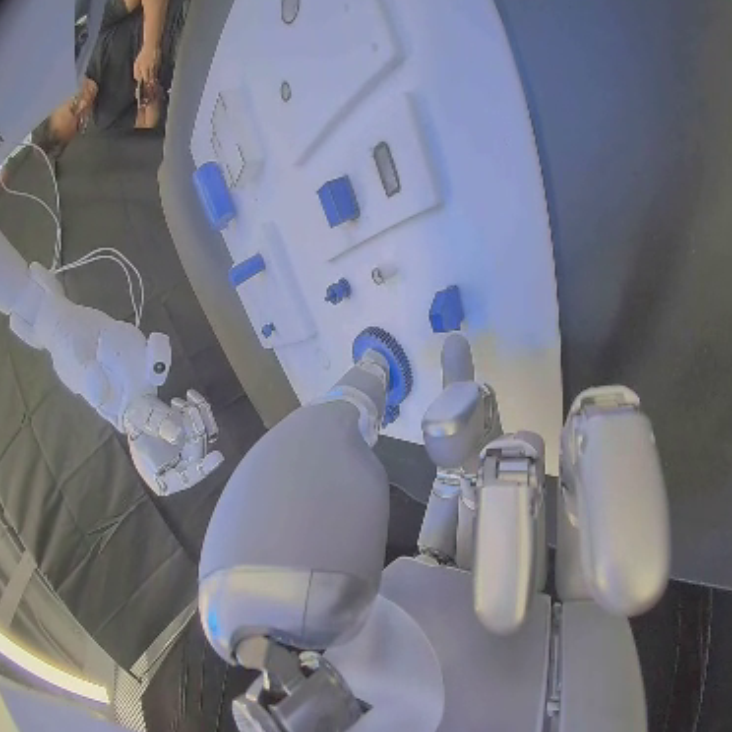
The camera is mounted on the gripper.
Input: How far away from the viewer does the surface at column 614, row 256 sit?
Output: 0.086 m.
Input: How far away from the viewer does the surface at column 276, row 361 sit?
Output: 0.433 m.
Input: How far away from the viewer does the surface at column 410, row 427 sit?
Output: 0.250 m.
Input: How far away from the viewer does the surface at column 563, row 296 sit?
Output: 0.113 m.
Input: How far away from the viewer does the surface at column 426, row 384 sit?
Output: 0.209 m.
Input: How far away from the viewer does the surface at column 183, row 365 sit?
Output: 0.928 m.
